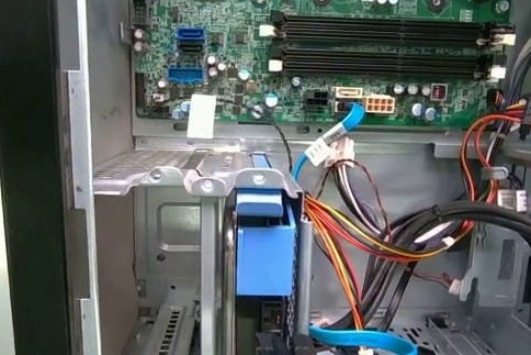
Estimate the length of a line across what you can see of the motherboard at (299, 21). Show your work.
Real span ≈ 24.4 cm
Opposite edges: (133, 21), (508, 21)
Span in pixels = 508 − 133 = 375 px
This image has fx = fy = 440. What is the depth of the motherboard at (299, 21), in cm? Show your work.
Depth = focal length × real span / span in pixels = 440 × 24.4 / 375 = 28.6 cm
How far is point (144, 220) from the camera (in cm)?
31.5
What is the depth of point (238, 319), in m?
0.169
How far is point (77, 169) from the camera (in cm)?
14.2
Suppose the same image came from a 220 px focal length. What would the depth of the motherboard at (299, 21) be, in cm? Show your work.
Depth = focal length × real span / span in pixels = 220 × 24.4 / 375 = 14.3 cm
